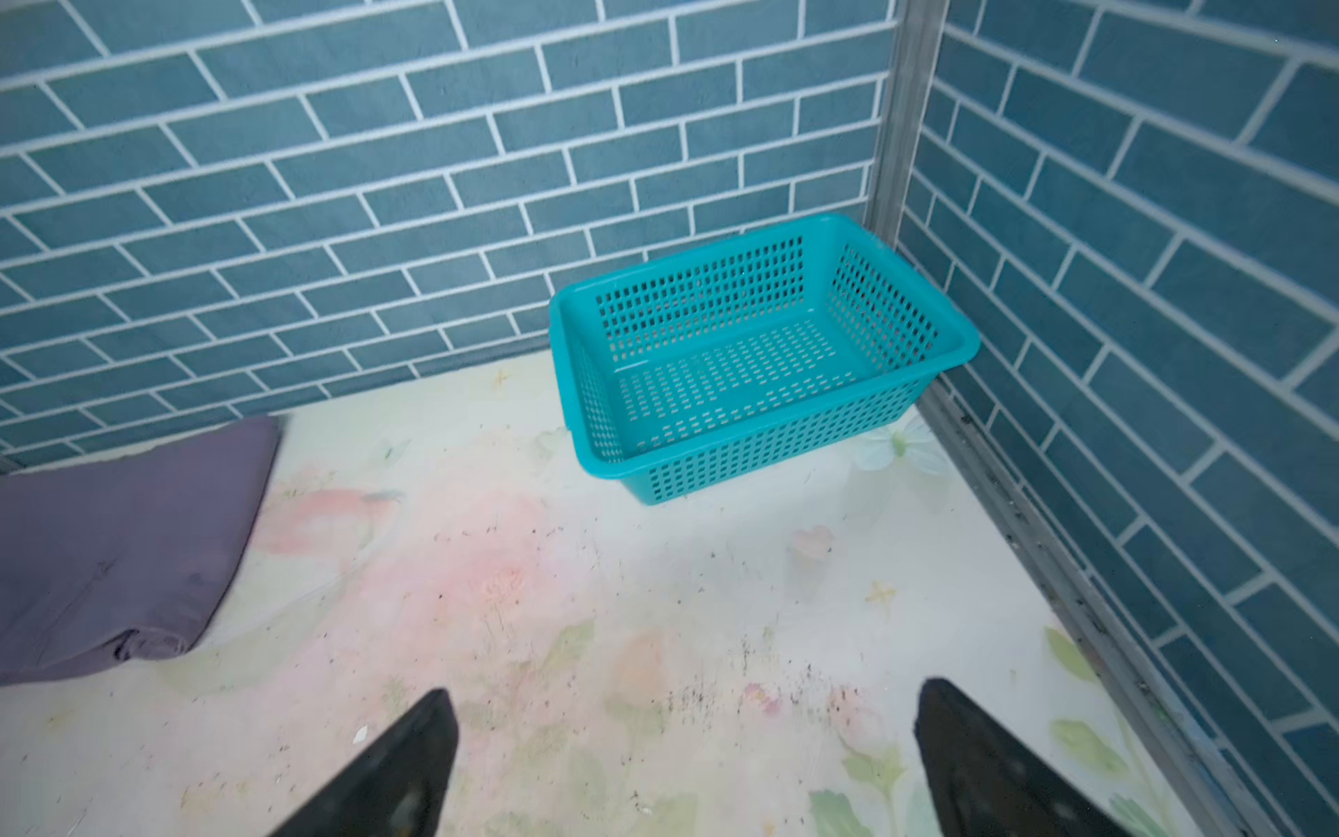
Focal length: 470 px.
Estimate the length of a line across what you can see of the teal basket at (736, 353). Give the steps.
Actual span: about 35.5 cm
Opposite edges: (563, 410), (937, 290)
Span in pixels = sqrt((937 - 563)^2 + (410 - 290)^2) = 393 px
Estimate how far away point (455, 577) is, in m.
0.435
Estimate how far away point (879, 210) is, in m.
0.586
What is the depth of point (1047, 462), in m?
0.430
